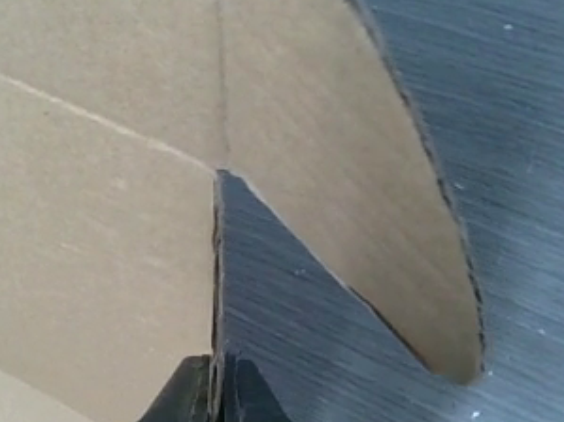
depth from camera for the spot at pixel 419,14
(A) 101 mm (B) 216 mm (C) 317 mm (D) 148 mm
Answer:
(C) 317 mm
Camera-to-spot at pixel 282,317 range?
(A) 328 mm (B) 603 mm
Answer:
(A) 328 mm
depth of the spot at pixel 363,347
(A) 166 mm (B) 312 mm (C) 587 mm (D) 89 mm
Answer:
(B) 312 mm
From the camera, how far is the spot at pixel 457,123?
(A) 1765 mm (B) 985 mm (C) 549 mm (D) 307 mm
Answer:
(D) 307 mm
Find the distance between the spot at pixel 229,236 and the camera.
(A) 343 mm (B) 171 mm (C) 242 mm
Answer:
(A) 343 mm
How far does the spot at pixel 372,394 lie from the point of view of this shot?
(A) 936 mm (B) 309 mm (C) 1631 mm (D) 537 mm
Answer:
(B) 309 mm
